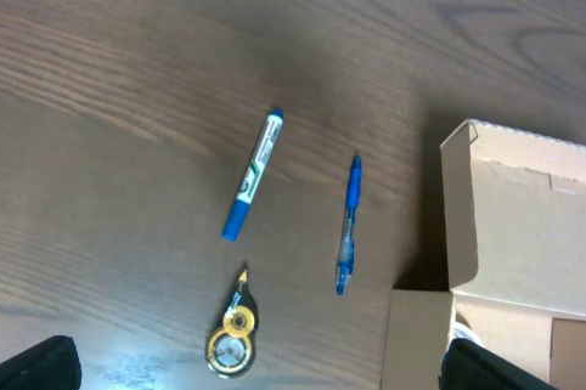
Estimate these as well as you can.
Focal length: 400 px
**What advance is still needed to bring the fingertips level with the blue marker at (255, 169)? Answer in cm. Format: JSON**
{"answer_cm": 29.7}

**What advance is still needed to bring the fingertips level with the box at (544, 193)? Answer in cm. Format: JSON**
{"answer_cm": 24.4}

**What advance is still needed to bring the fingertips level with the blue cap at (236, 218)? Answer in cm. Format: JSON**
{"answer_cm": 27.0}

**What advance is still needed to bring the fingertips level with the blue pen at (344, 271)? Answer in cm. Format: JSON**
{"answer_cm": 26.0}

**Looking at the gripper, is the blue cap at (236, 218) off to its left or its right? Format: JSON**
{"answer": "left"}

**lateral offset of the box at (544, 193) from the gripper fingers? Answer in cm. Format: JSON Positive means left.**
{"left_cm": -24.9}

